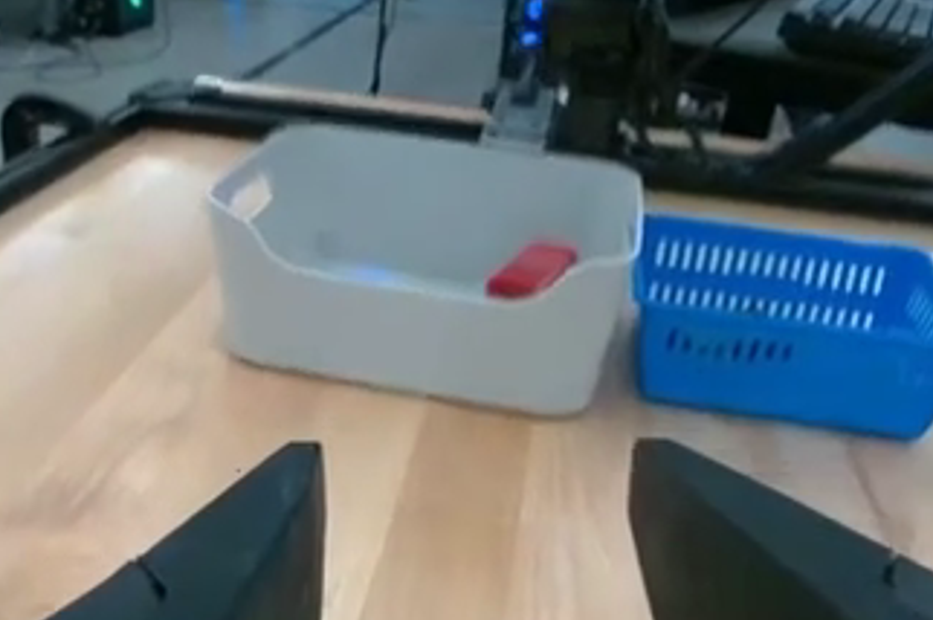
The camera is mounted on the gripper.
Q1. With the least rotation, the arm should get the blue tray @ (806, 328) off the edge of the image. Should the camera yaw left or right?
Options: left | right
A1. left

Q2. To get farther from the red block @ (517, 273), which way should the gripper slide sideways in the camera's view, right or left?
Options: left | right
A2. left

